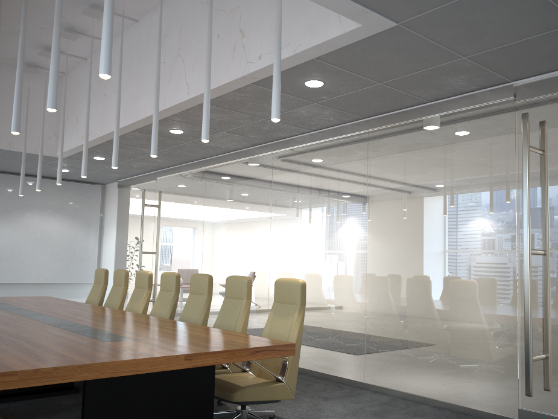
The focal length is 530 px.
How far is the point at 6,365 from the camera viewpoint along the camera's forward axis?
320 cm

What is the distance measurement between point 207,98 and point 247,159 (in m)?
4.28

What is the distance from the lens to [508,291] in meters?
5.43

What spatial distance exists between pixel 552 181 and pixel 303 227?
11.8 feet

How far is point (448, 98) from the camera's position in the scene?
20.1ft

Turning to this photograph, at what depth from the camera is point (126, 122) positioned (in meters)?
7.80

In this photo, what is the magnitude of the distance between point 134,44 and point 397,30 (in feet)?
15.3

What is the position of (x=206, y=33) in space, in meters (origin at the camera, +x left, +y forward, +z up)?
(0.84, 6.27, 2.04)

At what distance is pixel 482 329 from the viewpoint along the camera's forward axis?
5599 mm

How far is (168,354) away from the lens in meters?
3.71

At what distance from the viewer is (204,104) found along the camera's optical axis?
487 centimetres

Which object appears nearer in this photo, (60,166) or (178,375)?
(178,375)

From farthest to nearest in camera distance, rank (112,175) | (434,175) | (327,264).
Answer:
1. (112,175)
2. (327,264)
3. (434,175)

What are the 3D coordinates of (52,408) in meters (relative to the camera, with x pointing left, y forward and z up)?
(2.34, 5.54, -2.05)

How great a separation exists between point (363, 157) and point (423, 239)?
57.5 inches

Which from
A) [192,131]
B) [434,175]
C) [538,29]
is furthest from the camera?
[192,131]

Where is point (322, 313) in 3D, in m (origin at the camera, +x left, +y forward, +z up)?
(-0.61, 7.44, -1.45)

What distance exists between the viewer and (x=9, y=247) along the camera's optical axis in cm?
1230

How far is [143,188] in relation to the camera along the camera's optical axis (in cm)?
1215

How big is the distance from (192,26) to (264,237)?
346 centimetres

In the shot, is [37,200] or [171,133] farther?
[37,200]

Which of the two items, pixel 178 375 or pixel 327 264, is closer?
pixel 178 375

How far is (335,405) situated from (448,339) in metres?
1.46
